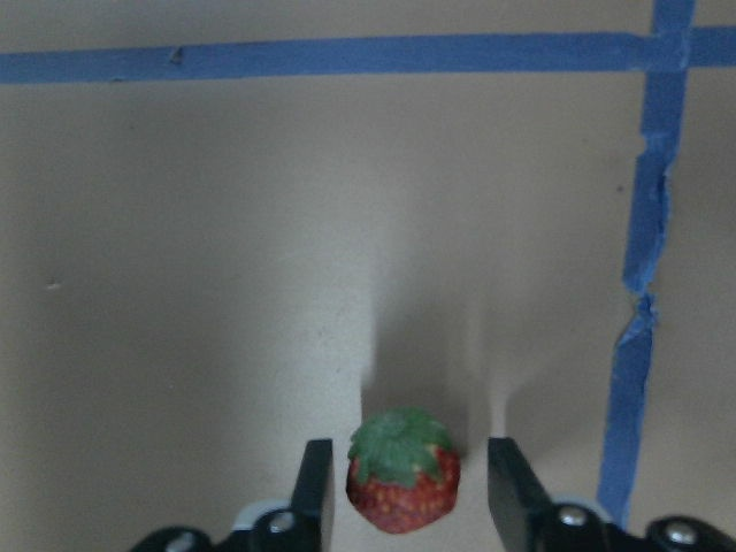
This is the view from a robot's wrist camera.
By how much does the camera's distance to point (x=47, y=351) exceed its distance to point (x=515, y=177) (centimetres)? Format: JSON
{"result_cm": 4.1}

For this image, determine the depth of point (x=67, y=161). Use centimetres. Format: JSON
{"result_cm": 17.5}

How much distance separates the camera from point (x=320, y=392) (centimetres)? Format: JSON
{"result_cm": 16.8}

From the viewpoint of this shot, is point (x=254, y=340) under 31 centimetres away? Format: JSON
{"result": true}

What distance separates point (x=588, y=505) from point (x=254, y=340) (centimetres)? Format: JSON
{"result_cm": 11.1}

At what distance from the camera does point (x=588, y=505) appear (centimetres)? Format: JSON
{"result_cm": 15.4}

